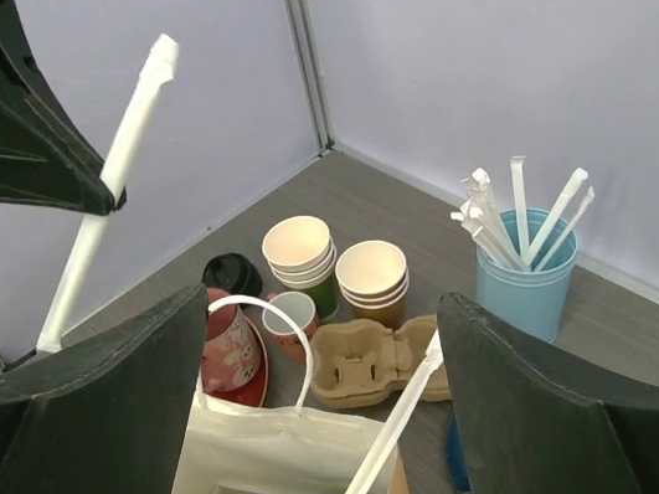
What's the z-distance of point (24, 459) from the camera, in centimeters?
6.1
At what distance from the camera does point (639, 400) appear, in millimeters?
66
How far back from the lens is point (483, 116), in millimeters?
714
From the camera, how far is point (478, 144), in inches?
29.7
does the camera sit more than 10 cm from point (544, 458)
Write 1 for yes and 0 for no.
0
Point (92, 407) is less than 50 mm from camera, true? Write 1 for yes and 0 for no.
0
